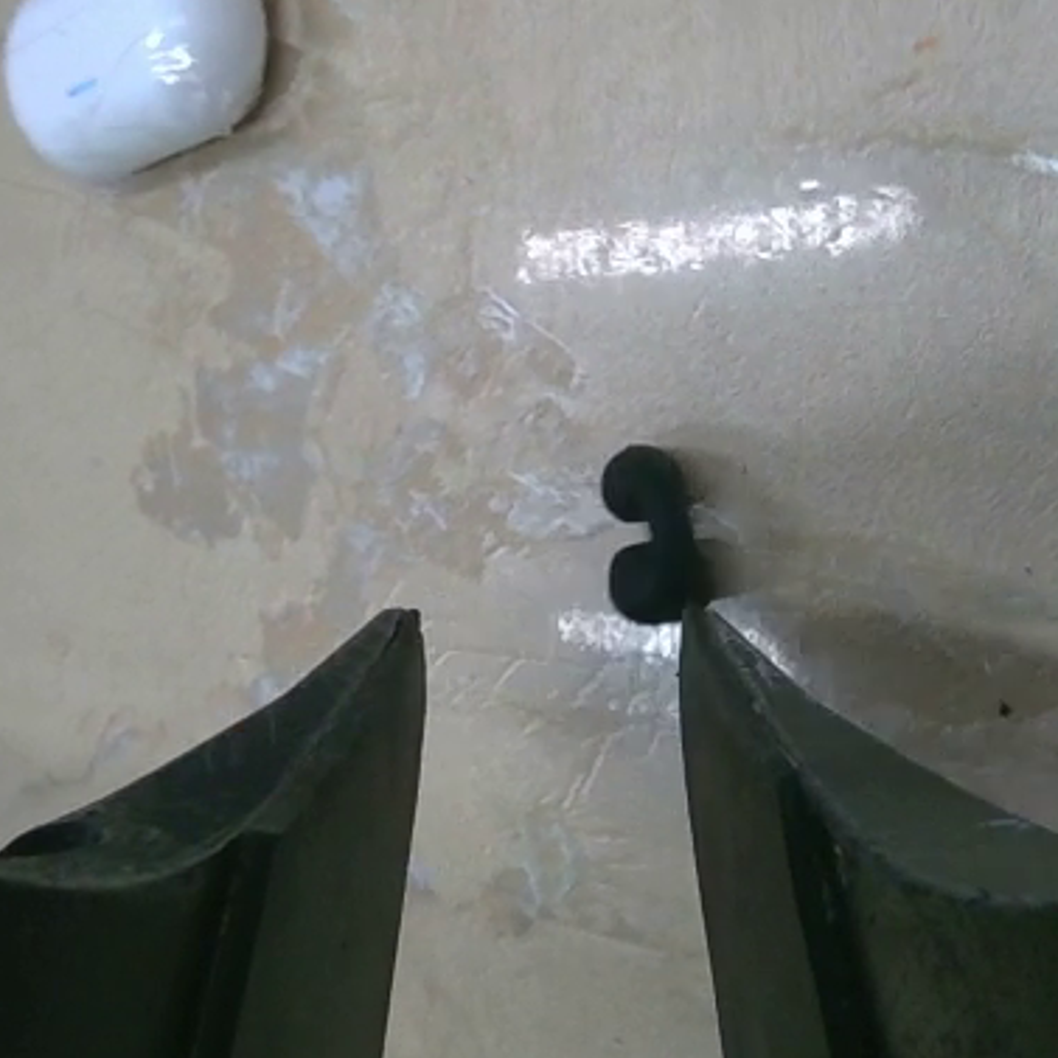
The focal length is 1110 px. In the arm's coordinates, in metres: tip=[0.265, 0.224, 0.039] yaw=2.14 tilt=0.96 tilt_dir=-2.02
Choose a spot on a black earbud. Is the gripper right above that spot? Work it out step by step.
Black earbud: pixel (658, 576)
Spot straight below the gripper: (653, 604)
Offset right in the picture ≈ 0.001 m
Offset up in the picture ≈ 0.004 m
Picture right, in the arm's axes = (cos(yaw), sin(yaw)) = (cos(2.14), sin(2.14)) = (-0.539, 0.842)
Picture up, in the arm's axes = (-sin(yaw), cos(yaw)) = (-0.842, -0.539)
Move = offset right * picture right + offset up * picture up = 0.001 * (-0.539, 0.842) + 0.004 * (-0.842, -0.539) = (-0.004, -0.001) m
Target = tip + move = (0.265, 0.224) + (-0.004, -0.001) = (0.261, 0.223) m
Distance to move = sqrt((-0.004)^2 + (-0.001)^2) = 0.004 m
Lined up (within 0.02 m)? 0.004 < 0.02, so yes
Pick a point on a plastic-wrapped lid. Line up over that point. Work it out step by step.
Plastic-wrapped lid: pixel (133, 49)
Spot straight below the gripper: (653, 604)
Offset right in the picture ≈ -0.096 m
Offset up in the picture ≈ 0.095 m
Picture right, in the arm's axes = (cos(yaw), sin(yaw)) = (cos(2.14), sin(2.14)) = (-0.539, 0.842)
Picture up, in the arm's axes = (-sin(yaw), cos(yaw)) = (-0.842, -0.539)
Move = offset right * picture right + offset up * picture up = -0.096 * (-0.539, 0.842) + 0.095 * (-0.842, -0.539) = (-0.028, -0.132) m
Target = tip + move = (0.265, 0.224) + (-0.028, -0.132) = (0.237, 0.092) m
Distance to move = sqrt((-0.028)^2 + (-0.132)^2) = 0.135 m
Already lined up (within 0.02 m)? 0.135 >= 0.02, so no
